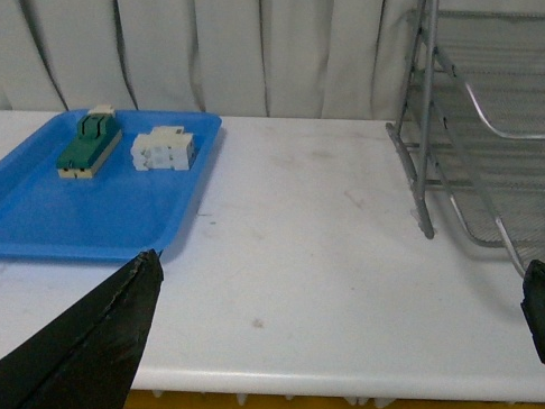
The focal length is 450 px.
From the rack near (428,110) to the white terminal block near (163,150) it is 34.7cm.
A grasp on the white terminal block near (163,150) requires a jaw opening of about 8.5cm.
